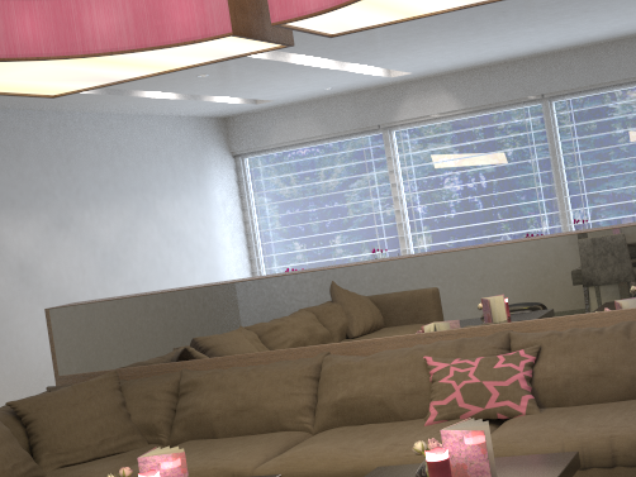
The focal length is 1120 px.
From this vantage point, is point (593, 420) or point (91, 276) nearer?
point (593, 420)

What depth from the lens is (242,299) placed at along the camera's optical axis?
5.03m

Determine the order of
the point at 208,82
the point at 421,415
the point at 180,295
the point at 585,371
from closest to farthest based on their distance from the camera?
the point at 585,371, the point at 421,415, the point at 180,295, the point at 208,82

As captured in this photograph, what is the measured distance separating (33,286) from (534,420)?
6179 mm

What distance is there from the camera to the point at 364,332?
478cm

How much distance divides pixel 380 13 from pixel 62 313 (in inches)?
93.0

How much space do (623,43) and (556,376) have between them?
7.12m

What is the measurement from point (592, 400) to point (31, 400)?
2.30 m

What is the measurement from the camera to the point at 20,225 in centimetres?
927

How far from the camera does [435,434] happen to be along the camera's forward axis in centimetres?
400

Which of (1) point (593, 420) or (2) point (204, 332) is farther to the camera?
(2) point (204, 332)

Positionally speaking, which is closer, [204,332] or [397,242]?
[204,332]

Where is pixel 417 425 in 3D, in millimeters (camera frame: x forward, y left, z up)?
(4215, -374, -699)

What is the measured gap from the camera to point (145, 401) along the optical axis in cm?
491

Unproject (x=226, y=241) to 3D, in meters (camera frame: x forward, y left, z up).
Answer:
(12.07, 0.96, -0.02)

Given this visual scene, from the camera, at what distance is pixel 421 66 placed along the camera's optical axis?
1035 centimetres

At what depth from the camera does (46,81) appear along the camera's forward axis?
4.40m

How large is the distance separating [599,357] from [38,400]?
231cm

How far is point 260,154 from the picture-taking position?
12.4m

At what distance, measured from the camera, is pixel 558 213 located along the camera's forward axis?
11.0 meters

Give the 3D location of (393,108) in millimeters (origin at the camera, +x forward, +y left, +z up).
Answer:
(11536, -780, 1351)

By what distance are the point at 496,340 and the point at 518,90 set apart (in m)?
6.99

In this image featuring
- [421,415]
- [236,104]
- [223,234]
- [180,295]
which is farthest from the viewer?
[223,234]
